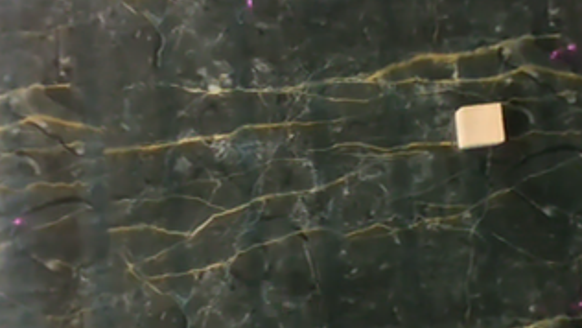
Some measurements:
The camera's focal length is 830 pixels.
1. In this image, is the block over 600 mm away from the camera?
no
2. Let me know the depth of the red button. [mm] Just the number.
not in the image
